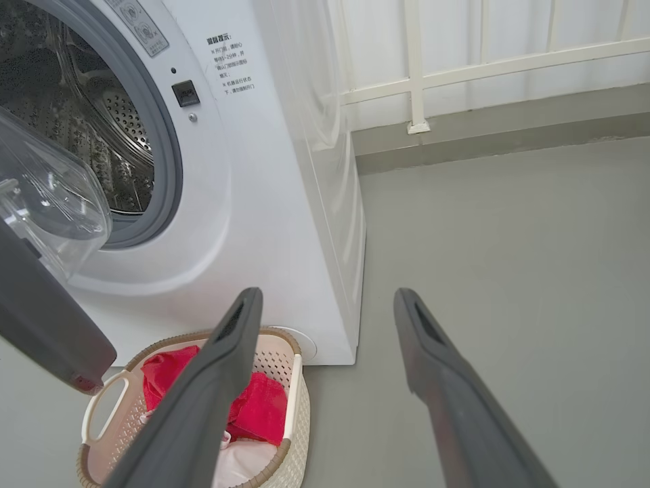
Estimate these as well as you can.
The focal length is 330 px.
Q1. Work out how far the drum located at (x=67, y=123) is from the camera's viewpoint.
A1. roughly 60.9 cm

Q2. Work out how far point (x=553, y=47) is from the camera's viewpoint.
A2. roughly 101.9 cm

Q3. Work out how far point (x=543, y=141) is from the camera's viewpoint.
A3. roughly 104.9 cm

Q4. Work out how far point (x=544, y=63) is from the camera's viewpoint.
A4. roughly 102.4 cm

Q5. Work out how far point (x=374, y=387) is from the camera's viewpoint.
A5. roughly 53.6 cm

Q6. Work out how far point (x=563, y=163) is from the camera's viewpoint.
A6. roughly 94.5 cm

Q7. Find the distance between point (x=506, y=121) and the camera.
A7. roughly 109.9 cm

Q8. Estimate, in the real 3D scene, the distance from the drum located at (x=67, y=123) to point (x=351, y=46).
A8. roughly 84.9 cm

